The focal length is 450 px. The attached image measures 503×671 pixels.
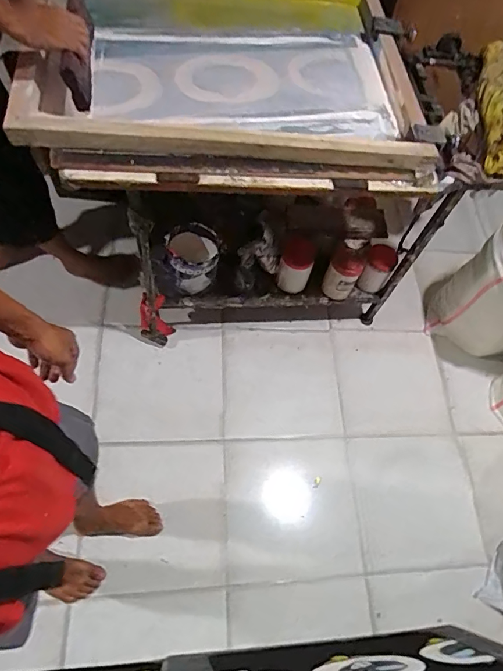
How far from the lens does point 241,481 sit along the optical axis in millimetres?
1440

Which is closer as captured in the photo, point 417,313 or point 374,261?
point 374,261

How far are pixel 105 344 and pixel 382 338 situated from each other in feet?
3.294

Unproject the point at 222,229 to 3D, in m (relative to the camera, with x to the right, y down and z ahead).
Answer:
(-0.098, -0.362, 1.553)

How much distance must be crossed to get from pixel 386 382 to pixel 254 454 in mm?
555

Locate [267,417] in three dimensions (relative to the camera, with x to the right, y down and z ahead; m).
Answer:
(0.056, 0.277, 1.527)

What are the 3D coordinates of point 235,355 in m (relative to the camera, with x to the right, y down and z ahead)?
(-0.056, 0.072, 1.610)

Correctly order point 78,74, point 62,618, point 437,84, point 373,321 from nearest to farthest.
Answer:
1. point 78,74
2. point 62,618
3. point 437,84
4. point 373,321

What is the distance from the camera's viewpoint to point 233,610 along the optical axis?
4.002 feet

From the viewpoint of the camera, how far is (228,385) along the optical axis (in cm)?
154.5

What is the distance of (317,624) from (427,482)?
556mm

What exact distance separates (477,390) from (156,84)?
144.8 cm

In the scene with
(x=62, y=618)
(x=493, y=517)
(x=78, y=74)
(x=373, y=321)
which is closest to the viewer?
(x=78, y=74)

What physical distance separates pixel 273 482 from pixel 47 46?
1257mm

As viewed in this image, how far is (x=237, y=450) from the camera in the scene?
4.801 feet

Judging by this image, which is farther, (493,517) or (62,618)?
(493,517)

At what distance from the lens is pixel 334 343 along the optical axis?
1.678 metres

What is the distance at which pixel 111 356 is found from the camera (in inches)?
60.58

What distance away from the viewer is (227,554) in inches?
50.40

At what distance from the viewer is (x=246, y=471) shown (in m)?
1.450

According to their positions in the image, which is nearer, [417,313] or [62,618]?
[62,618]

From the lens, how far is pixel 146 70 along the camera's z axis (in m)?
1.064

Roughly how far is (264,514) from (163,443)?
0.382 m
